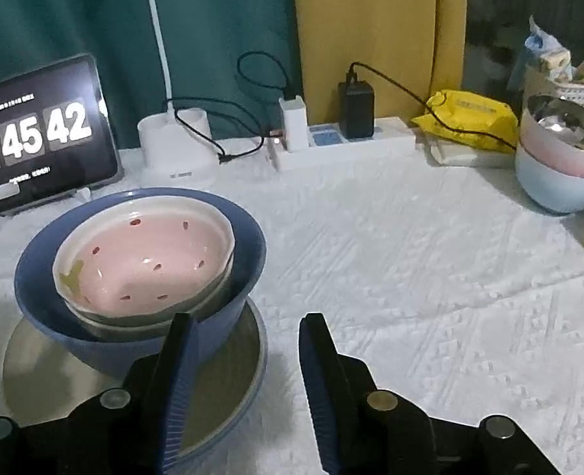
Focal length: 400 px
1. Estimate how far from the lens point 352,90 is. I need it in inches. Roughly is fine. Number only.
18
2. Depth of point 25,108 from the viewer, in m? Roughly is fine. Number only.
0.41
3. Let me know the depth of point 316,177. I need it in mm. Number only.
474
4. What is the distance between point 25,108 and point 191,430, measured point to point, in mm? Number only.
444
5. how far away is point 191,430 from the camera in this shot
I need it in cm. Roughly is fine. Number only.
21
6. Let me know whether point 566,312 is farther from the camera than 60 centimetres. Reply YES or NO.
NO.
